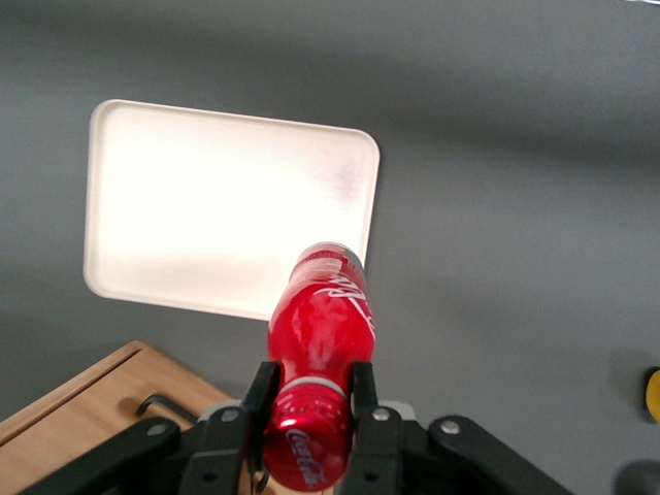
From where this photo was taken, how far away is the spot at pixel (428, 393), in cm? 56.3 cm.
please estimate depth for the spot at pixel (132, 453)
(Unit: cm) 9.3 cm.
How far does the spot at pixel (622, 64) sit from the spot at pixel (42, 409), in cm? 76.6 cm.
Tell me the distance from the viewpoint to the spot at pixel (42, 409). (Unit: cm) 38.6 cm.
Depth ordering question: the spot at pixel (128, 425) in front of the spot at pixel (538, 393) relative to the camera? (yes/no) Yes.
